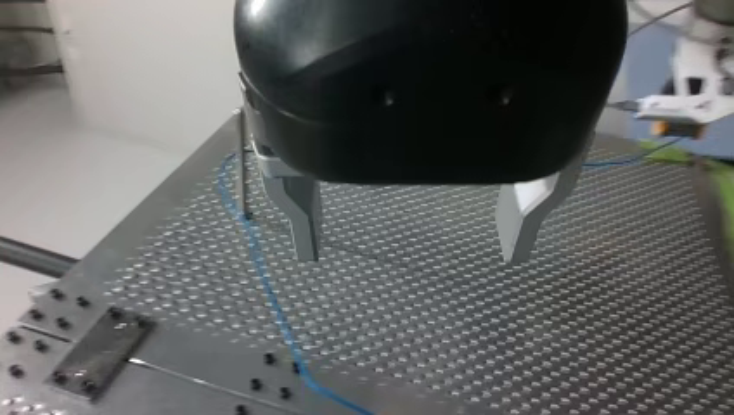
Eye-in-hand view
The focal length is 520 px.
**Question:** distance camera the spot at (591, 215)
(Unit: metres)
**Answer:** About 0.790 m.

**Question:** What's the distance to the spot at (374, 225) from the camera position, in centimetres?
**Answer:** About 71.2 cm from the camera.

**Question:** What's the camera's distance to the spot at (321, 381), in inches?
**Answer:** The camera is 20.5 in from the spot at (321, 381).

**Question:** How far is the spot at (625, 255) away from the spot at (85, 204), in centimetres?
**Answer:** About 157.5 cm apart.

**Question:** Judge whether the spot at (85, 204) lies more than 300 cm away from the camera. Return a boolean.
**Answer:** false

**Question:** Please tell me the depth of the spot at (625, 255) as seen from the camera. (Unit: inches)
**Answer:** Somewhere near 28.7 in.

